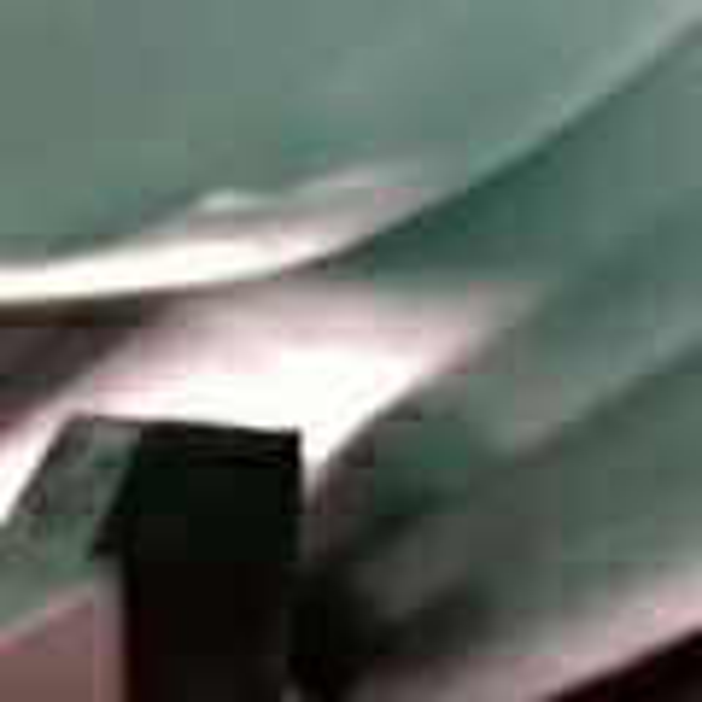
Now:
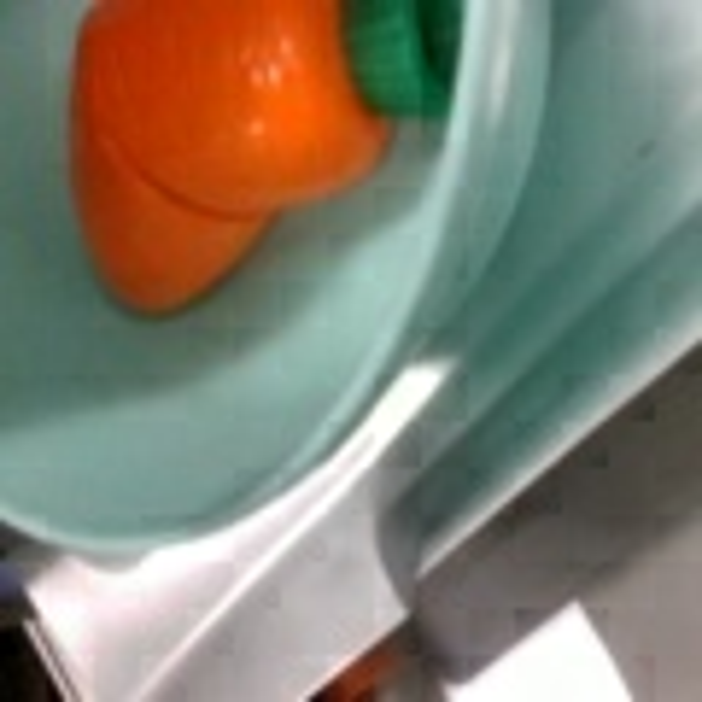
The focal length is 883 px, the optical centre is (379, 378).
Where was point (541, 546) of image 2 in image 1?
out of view
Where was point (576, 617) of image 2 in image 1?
out of view
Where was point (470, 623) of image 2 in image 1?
out of view
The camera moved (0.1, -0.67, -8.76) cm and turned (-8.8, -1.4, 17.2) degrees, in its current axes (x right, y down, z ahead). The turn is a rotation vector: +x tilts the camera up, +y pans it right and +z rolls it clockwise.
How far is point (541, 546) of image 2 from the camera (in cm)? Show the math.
Match in image 1: out of view, so can't triangulate
Depth ≈ 21.9 cm
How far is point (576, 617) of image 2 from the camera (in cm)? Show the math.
Match in image 1: out of view, so can't triangulate
Depth ≈ 21.6 cm
